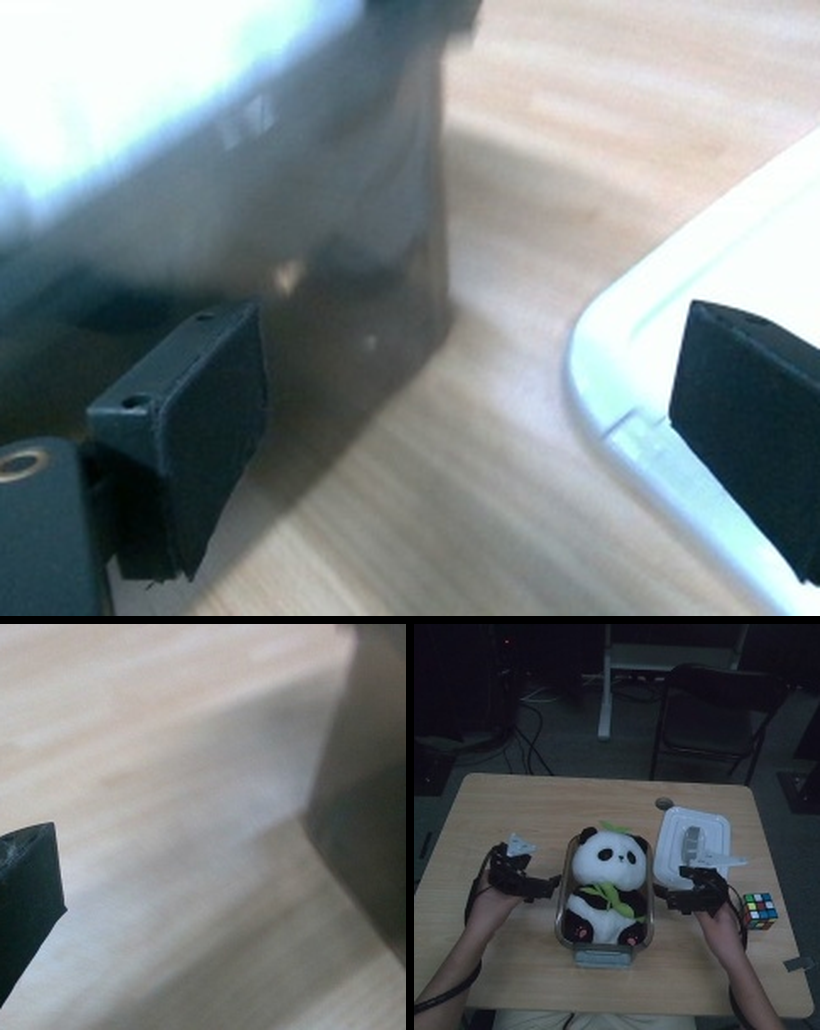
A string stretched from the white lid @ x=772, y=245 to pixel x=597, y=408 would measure 4 inches.
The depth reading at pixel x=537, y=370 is 8 inches.
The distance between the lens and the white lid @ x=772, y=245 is 8 inches.
